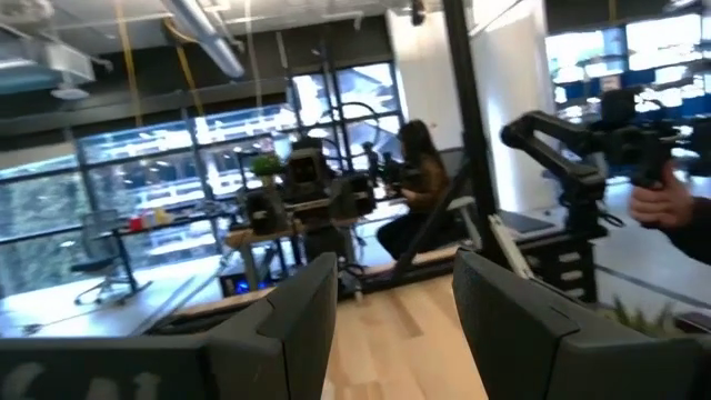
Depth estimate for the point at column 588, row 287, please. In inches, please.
about 32.2 in
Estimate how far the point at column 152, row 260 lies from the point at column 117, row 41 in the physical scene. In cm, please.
about 231.4 cm
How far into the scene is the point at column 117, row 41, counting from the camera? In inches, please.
about 142.3 in
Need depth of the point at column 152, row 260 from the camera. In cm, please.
about 399.1 cm
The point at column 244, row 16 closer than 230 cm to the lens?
no
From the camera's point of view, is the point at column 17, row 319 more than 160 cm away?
yes
